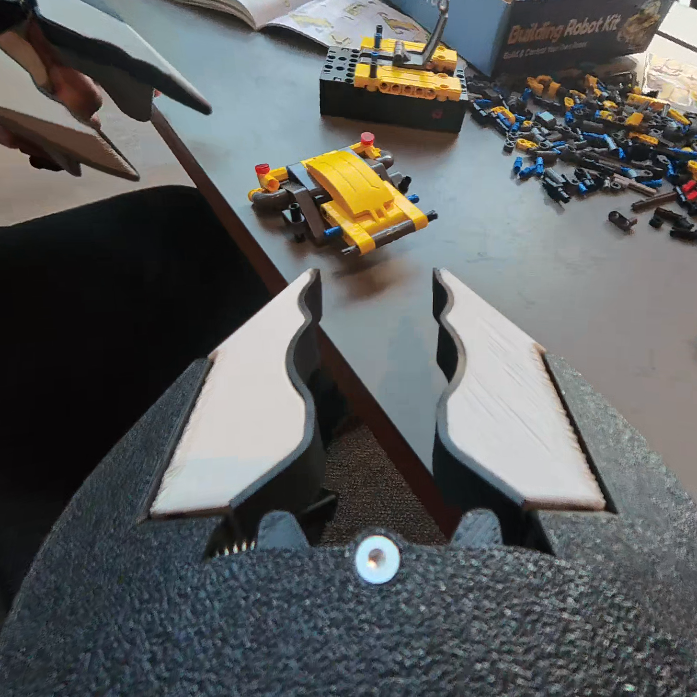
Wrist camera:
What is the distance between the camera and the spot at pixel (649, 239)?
Approximately 0.221 m.
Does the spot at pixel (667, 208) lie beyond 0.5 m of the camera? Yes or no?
No.
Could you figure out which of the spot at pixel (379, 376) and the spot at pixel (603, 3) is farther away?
The spot at pixel (603, 3).
